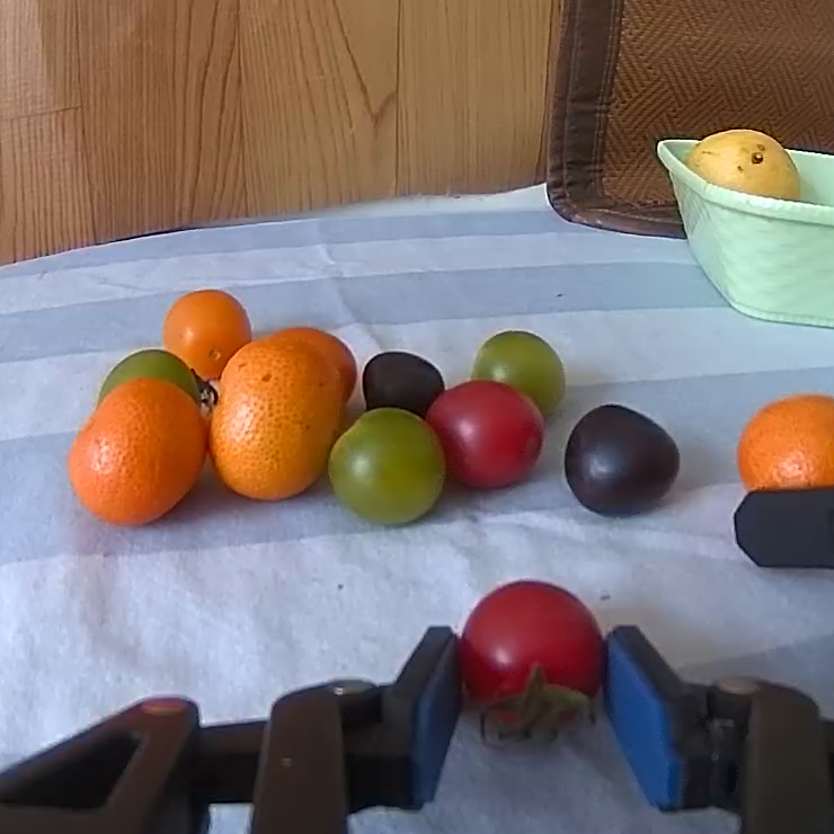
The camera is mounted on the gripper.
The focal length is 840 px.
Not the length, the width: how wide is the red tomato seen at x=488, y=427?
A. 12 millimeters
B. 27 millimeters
B
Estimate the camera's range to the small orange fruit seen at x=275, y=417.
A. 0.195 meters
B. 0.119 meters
A
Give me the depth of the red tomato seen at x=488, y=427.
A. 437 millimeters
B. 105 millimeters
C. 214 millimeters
C
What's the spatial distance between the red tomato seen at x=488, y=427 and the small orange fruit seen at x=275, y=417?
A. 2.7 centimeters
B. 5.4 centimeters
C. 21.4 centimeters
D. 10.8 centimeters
B
